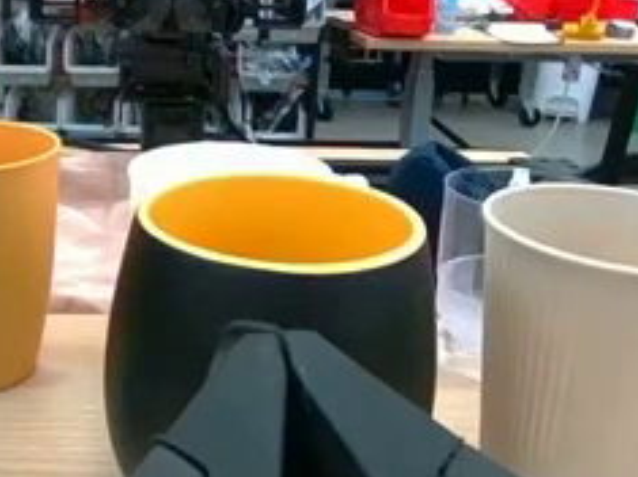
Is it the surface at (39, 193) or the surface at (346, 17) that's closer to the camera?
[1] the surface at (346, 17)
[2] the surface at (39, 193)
2
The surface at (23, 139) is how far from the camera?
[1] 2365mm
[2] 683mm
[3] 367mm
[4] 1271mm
3
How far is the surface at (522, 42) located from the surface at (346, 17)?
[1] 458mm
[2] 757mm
1
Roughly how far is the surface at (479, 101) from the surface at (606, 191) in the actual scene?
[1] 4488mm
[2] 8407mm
1
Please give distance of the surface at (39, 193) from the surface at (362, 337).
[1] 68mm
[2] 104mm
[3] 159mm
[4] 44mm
3
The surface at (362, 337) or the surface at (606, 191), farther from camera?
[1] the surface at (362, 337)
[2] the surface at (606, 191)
2
